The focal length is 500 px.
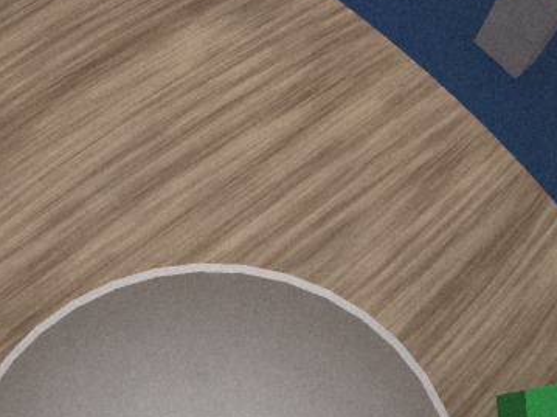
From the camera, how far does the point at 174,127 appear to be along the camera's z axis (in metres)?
0.276

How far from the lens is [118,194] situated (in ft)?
0.835

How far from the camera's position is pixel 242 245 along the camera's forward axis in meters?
0.251

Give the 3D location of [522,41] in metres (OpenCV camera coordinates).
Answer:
(0.786, -0.530, 1.398)

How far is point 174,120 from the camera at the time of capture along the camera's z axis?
279 mm

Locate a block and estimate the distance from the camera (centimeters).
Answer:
[532, 416], 20.3 centimeters

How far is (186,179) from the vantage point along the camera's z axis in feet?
0.863

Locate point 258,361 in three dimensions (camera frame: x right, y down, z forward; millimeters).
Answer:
(-8, 65, 204)

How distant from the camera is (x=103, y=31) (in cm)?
30.4

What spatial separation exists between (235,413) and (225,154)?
138mm

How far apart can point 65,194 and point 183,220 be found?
0.067 meters

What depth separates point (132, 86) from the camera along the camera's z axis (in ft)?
0.940

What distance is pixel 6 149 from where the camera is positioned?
0.259m
